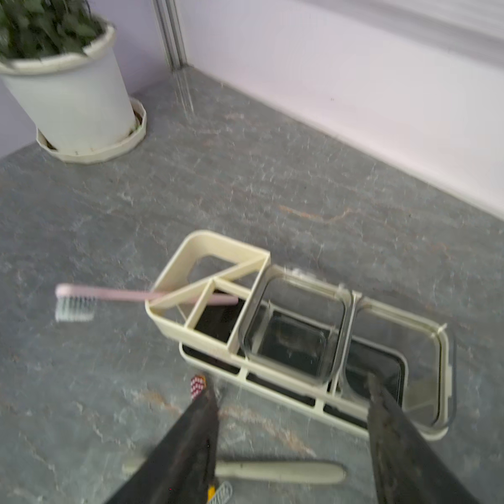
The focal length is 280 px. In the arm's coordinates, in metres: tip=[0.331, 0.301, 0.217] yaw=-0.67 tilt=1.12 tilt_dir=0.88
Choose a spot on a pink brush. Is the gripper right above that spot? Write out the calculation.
Pink brush: at (77, 298)
Going straight down, the gripper lands at: (281, 451)
Error right in the picture ≈ -0.122 m
Error up in the picture ≈ 0.057 m
Picture right, in the arm's axes = (cos(yaw), sin(yaw)) = (cos(-0.67), sin(-0.67)) = (0.784, -0.621)
Picture up, in the arm's axes = (-sin(yaw), cos(yaw)) = (0.621, 0.784)
Move = error right × picture right + error up × picture up = -0.122 × (0.784, -0.621) + 0.057 × (0.621, 0.784) = (-0.060, 0.120) m
Goal = tip + move = (0.331, 0.301) + (-0.060, 0.120) = (0.271, 0.421) m
Distance to move = √((-0.060)² + 0.120²) = 0.134 m
Lined up (within 0.02 m)? 0.134 ≥ 0.02, so no
